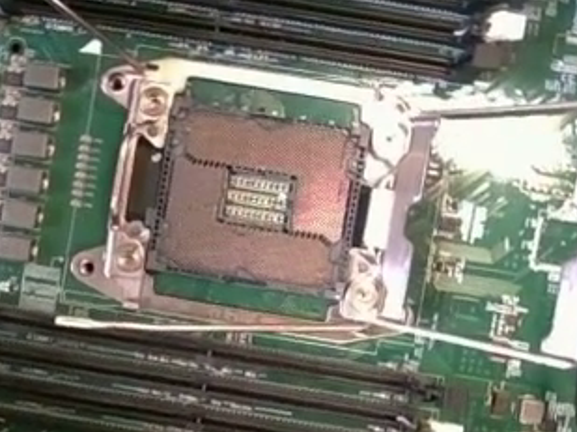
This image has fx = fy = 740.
I'd like to know the distance between the motherboard near (512, 184) and point (189, 94). Report lengths in centimeters. Answer: around 10.0 cm
From the stick near (193, 410), how far is point (193, 100), in centimeters? Answer: around 9.3 cm
what is distance of the stick near (193, 410) to the camera
Report lengths in centimeters. Answer: around 21.6 cm
Checking: how far is the motherboard near (512, 184) from my camera right now, in centimeters? Answer: around 23.3 cm
What's the depth to point (68, 83), in centimeters? Answer: around 21.9 cm
How far into the scene is point (17, 333), counting from the camera, in centimeters? Answer: around 21.1 cm
